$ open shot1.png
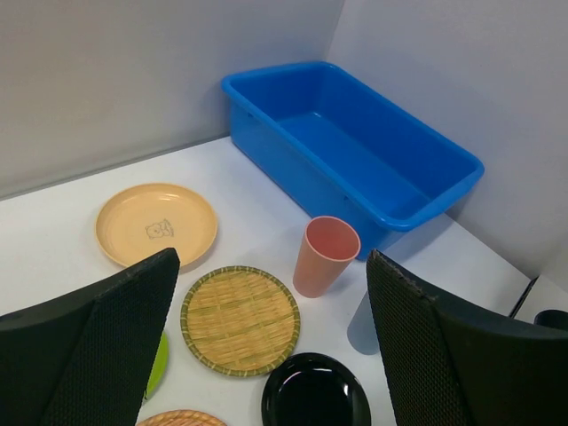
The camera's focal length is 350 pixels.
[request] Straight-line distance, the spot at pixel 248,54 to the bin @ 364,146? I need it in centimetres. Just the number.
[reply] 38.1
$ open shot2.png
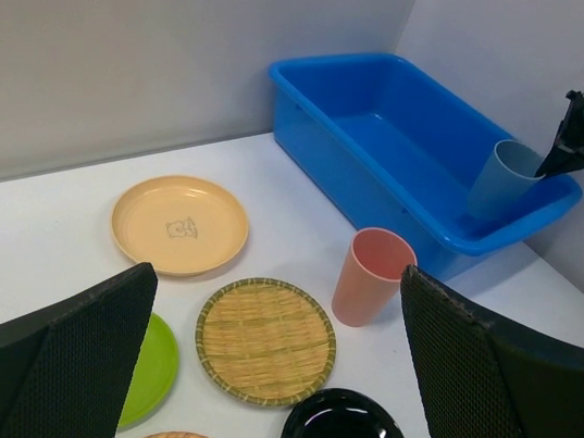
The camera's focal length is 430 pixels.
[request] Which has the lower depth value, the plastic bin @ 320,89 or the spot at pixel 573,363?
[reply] spot at pixel 573,363
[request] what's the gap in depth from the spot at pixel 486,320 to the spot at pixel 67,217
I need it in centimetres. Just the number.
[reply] 51.9
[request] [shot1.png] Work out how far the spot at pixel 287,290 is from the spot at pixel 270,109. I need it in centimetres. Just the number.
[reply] 50.6
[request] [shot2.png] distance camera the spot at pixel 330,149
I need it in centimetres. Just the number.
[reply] 71.7
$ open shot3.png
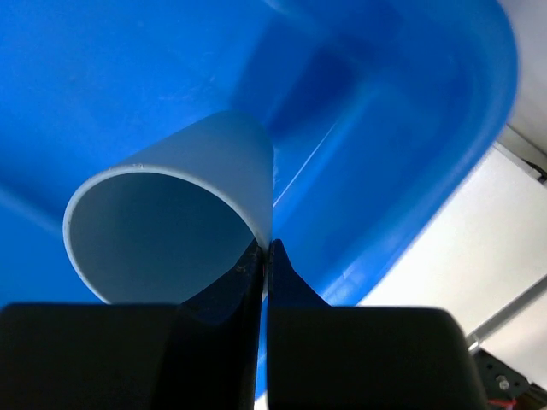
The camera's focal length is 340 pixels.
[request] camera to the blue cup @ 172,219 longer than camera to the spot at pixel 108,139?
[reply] Nope.
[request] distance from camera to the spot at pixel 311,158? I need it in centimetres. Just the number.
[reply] 29.8
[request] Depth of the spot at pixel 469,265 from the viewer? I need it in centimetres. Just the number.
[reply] 32.9
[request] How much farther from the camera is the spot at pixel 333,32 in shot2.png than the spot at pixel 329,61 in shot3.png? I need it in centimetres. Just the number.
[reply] 57.6
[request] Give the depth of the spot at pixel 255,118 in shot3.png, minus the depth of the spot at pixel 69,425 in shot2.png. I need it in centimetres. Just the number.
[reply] 19.6
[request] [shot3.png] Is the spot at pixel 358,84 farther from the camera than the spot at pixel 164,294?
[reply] Yep.
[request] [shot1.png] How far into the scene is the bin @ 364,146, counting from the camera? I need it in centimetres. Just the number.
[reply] 93.9
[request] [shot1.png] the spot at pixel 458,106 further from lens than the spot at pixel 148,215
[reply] Yep.
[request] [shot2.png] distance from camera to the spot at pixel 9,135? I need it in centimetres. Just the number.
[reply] 62.2
